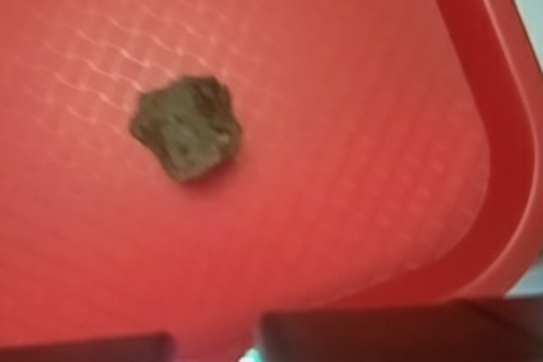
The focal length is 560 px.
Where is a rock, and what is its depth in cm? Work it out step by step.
Pixel: (185, 121)
Endpoints: (169, 85), (205, 175)
Size in pixels = √((205 - 169)² + (175 - 85)²) = 97 px
Actual size ≈ 2.8 cm
Depth = focal length · actual size / size in pixels = 560 · 2.8 / 97 = 16.2 cm
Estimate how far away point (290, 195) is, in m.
0.182
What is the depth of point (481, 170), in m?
0.184
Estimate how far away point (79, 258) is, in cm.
18.1
